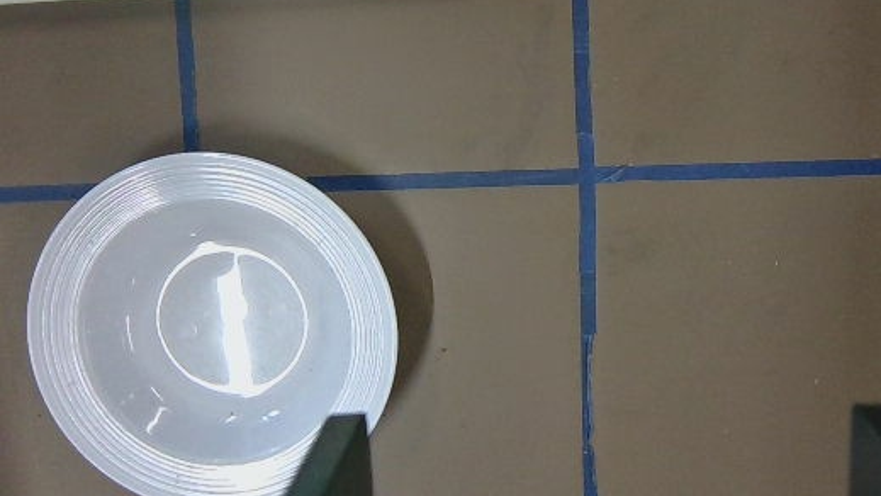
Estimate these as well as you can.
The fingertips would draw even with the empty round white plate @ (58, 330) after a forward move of 31 centimeters.
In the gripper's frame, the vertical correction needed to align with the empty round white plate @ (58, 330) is 9 centimeters down.
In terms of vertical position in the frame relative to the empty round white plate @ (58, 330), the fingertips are further down.
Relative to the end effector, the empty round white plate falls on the left.
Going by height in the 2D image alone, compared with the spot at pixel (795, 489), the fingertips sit higher.
